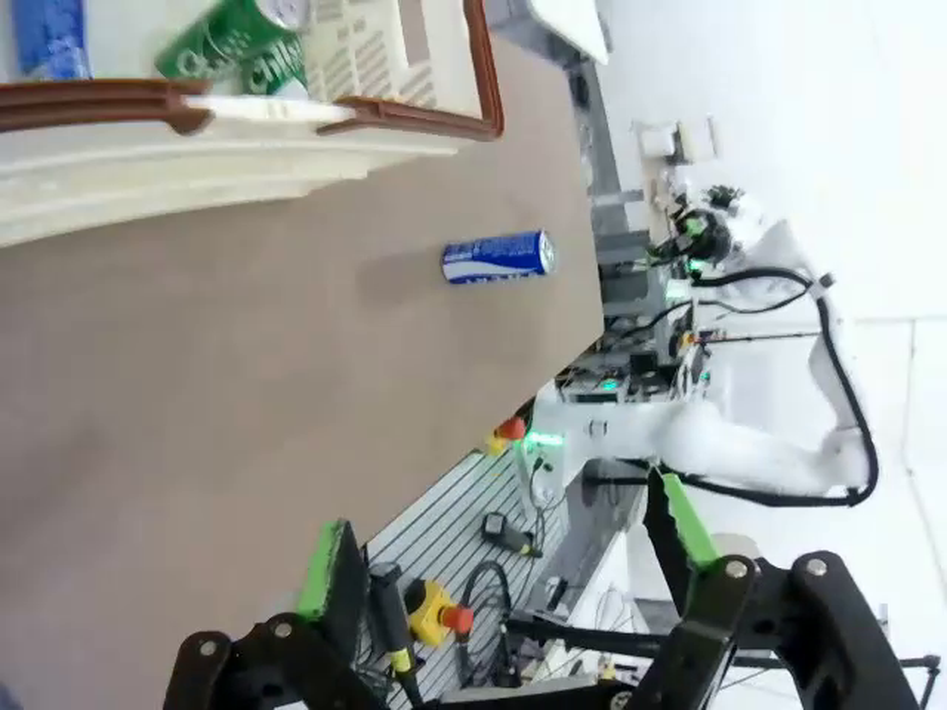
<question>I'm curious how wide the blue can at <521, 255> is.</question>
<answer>About 0.050 metres.</answer>
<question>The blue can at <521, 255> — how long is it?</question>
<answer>It's 0.133 metres long.</answer>
